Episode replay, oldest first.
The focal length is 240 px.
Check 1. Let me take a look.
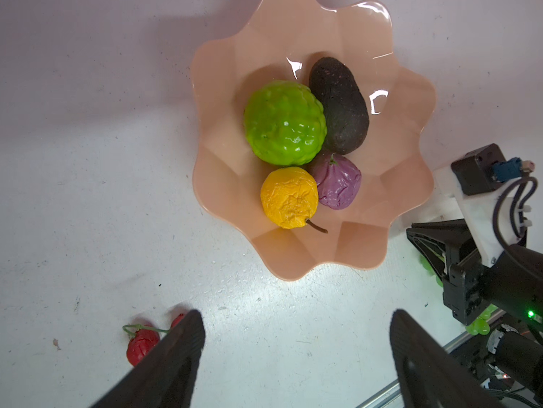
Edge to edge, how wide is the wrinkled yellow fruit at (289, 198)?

5.0 cm.

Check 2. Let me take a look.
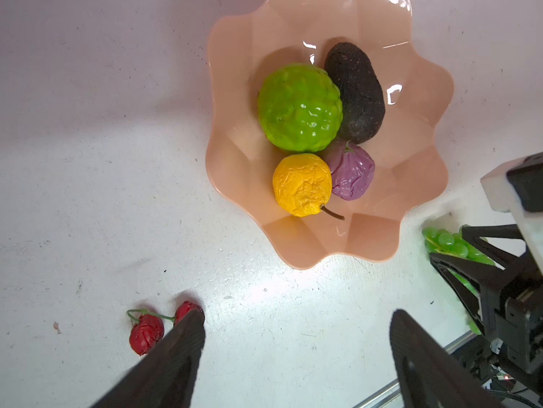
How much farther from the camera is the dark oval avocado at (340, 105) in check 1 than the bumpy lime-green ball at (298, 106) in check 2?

4.0 cm.

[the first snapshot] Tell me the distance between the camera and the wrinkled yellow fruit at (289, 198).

20.5 cm.

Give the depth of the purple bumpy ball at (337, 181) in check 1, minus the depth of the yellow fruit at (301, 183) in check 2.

3.3 cm.

